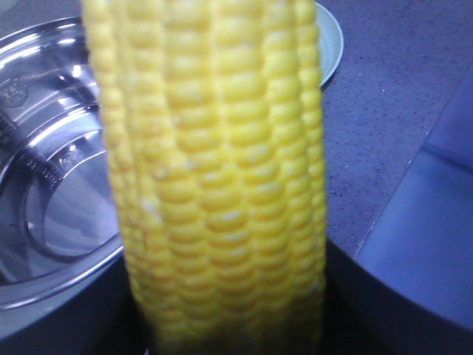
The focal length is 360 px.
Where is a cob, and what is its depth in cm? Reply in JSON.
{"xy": [211, 111], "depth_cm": 6.7}
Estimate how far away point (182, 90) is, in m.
0.066
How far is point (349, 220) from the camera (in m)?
0.309
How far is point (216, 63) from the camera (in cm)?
6.5
